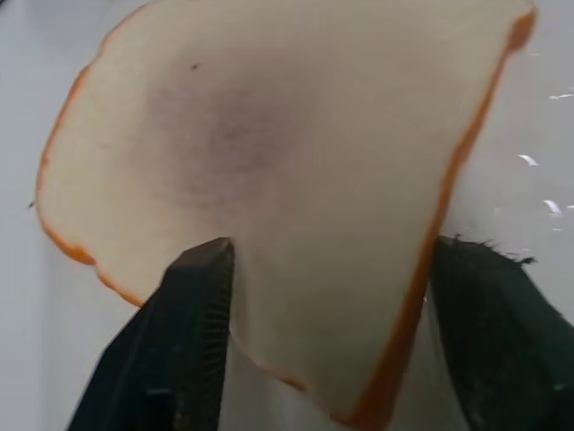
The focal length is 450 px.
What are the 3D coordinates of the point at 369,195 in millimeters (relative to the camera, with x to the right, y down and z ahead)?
(19, -5, 105)

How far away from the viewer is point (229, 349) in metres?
0.115

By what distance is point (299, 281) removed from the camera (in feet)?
0.337

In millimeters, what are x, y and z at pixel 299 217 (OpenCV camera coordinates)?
(3, 0, 109)

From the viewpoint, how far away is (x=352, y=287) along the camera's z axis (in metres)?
0.097

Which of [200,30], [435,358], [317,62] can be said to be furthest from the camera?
[200,30]

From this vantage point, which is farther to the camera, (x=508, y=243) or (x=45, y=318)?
(x=45, y=318)

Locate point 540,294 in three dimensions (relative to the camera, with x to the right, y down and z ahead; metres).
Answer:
(0.044, 0.014, 0.078)

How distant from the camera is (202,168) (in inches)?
5.01

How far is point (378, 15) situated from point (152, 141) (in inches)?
2.94

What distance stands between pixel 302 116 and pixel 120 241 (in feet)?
0.210

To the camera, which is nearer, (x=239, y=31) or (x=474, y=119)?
(x=474, y=119)

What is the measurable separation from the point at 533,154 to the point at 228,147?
0.256 feet

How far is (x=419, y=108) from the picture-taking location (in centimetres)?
10.8

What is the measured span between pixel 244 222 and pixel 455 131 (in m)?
0.055

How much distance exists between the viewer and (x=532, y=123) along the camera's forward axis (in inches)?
4.36

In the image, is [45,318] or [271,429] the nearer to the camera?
[271,429]

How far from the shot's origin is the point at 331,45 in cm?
12.3

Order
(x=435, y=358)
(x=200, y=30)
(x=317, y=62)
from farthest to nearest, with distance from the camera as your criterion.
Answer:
(x=200, y=30) > (x=317, y=62) > (x=435, y=358)

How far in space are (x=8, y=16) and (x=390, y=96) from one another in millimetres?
208

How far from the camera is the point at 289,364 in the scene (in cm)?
9.7

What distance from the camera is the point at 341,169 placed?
0.361 ft

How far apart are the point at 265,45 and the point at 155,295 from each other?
8.6cm
